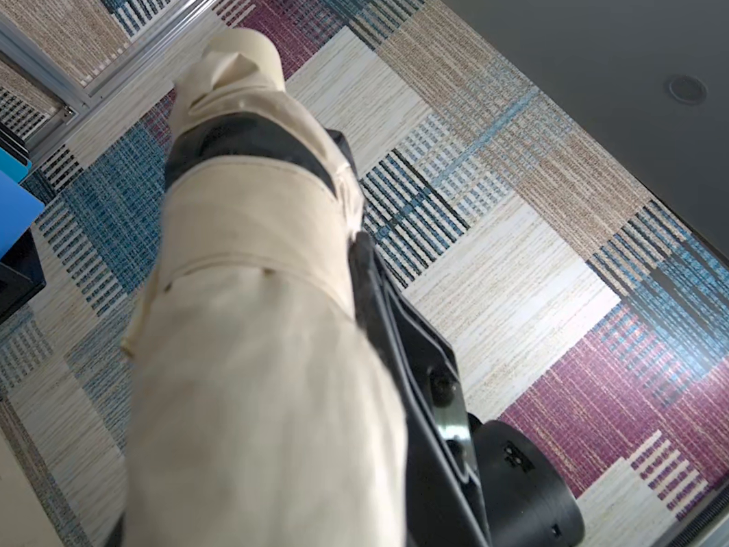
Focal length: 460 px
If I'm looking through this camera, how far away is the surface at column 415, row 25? approx. 715 millimetres
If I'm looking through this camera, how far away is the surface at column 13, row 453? approx. 639 millimetres
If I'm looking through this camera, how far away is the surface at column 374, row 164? approx. 712 millimetres
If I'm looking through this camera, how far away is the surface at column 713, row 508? approx. 726 millimetres
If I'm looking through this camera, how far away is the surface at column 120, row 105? approx. 699 millimetres
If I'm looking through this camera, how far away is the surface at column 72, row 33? approx. 572 millimetres
